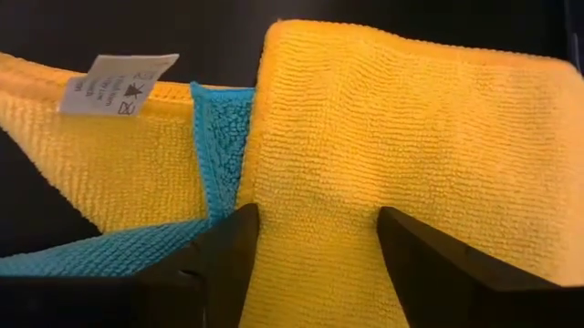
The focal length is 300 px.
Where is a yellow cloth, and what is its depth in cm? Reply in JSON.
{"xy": [116, 160], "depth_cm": 10.4}
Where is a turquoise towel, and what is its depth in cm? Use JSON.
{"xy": [114, 254], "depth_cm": 9.3}
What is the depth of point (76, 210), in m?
0.104
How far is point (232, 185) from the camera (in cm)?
10.5
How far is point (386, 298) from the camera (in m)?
0.104
